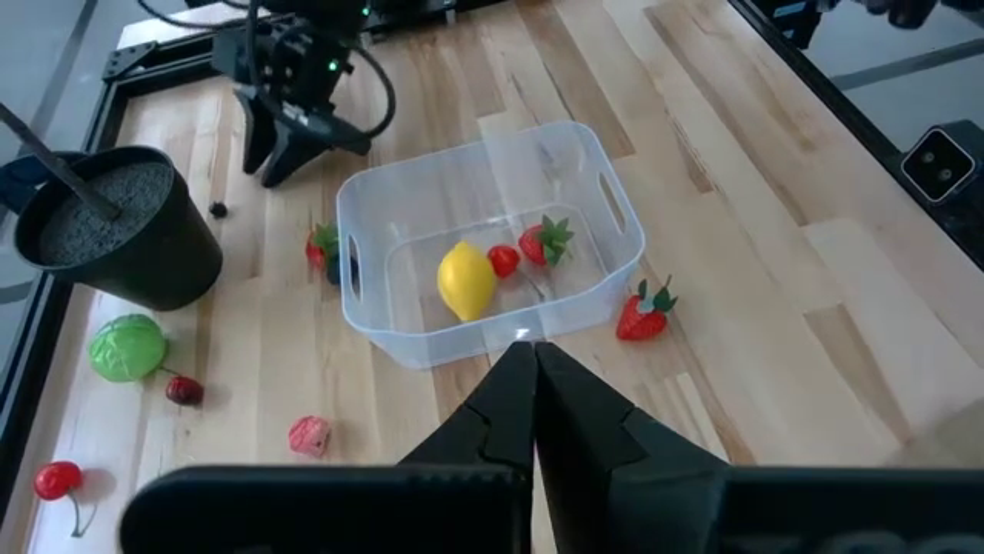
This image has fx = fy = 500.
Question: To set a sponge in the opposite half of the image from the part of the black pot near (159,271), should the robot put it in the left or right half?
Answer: Right.

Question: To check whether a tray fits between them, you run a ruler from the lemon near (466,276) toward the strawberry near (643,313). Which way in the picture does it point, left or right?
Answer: Right.

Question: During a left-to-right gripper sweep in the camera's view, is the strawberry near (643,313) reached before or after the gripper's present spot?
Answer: After.

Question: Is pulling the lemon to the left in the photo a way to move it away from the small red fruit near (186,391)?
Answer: No.

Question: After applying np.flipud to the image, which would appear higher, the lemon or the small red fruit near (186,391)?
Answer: The small red fruit.

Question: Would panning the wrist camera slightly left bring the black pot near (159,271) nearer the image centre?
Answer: Yes.

